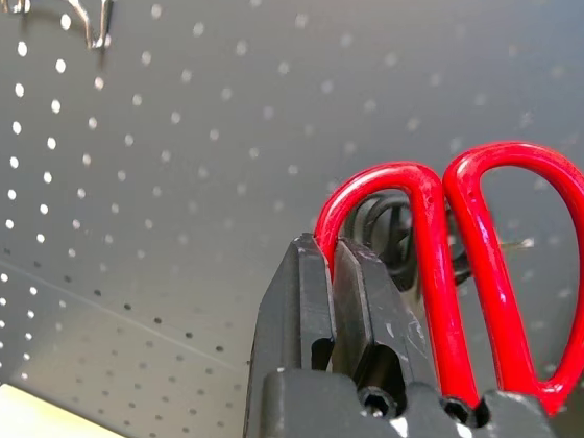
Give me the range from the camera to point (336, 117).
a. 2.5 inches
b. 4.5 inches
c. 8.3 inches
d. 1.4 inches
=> c
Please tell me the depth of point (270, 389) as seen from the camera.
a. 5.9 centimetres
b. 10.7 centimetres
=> a
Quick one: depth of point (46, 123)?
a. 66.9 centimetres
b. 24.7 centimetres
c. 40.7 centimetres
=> b
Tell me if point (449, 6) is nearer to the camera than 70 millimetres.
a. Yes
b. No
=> b
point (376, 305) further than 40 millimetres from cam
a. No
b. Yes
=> b
